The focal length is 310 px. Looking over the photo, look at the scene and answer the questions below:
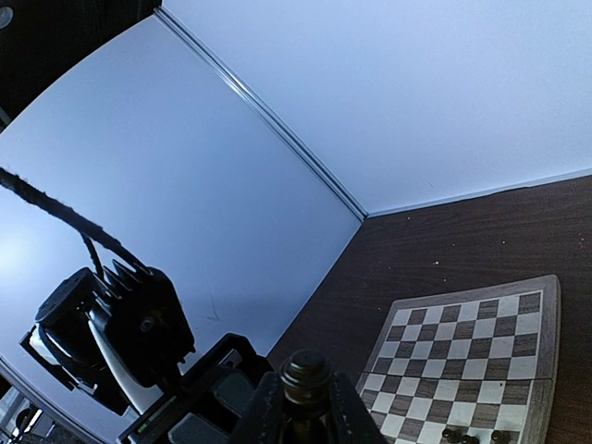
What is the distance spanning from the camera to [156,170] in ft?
2.411

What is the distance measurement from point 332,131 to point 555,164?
0.547 m

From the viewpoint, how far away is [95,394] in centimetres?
18.8

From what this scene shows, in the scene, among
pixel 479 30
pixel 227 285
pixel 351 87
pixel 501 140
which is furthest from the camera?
pixel 227 285

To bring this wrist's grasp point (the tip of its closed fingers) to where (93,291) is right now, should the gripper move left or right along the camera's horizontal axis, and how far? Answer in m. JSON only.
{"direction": "left", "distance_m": 0.139}

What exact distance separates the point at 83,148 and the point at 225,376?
2.498ft

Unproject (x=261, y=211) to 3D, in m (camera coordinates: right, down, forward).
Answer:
(-0.108, -0.022, 0.857)

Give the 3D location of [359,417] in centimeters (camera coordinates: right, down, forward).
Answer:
(1.4, 4.8, 6.5)

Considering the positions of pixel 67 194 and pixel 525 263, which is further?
pixel 67 194

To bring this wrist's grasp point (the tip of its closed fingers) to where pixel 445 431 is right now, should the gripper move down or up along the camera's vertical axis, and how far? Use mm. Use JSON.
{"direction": "down", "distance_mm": 187}

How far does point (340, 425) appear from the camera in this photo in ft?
0.212

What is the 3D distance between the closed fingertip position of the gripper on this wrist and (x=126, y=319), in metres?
0.069

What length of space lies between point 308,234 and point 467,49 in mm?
646

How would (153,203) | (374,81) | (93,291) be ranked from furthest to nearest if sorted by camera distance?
(153,203), (374,81), (93,291)

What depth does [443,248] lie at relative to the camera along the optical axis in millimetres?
567

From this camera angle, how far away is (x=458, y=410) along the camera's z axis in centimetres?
28.5

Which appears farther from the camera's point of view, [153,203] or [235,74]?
[235,74]

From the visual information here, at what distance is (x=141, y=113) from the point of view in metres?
0.730

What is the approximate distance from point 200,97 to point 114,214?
398 millimetres

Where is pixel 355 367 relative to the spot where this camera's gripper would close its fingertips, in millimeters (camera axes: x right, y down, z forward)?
(95, 206, 412)

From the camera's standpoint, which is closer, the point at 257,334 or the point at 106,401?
the point at 106,401

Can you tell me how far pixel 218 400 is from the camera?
13.3cm

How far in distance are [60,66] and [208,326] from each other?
125.59 inches

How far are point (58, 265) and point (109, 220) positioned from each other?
0.575 ft

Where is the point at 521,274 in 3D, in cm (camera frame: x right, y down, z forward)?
(32.4, 8.1, 37.8)

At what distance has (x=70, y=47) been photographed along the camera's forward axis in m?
2.230

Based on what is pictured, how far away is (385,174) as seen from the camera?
0.798 m
